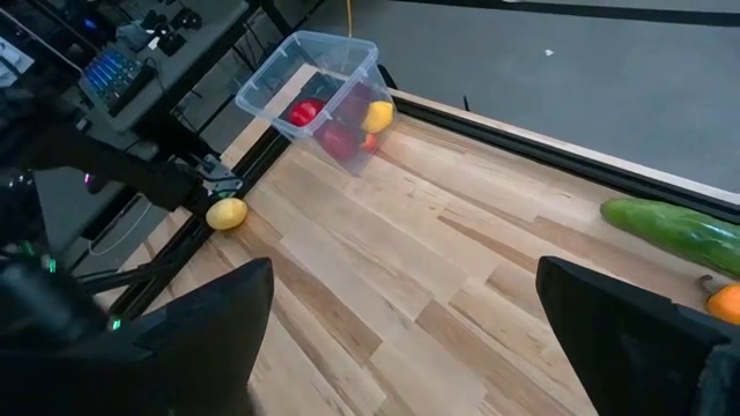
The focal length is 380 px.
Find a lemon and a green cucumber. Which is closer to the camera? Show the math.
Lemon: at (378, 119), depth: about 64.0 cm
Green cucumber: at (676, 229), depth: about 36.9 cm
Compare the depths: 36.9 < 64.0
Closer to the camera: green cucumber
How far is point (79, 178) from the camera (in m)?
1.050
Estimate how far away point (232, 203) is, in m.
0.722
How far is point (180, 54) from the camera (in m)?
0.957
